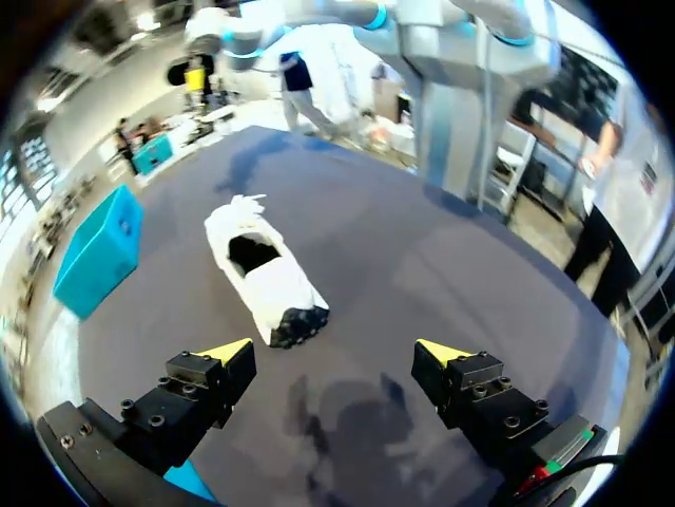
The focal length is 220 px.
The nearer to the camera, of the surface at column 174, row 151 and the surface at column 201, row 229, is the surface at column 201, row 229.
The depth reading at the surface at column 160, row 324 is 284mm.
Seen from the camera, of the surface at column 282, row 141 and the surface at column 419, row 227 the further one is the surface at column 282, row 141.
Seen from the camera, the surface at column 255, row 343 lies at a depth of 261mm.
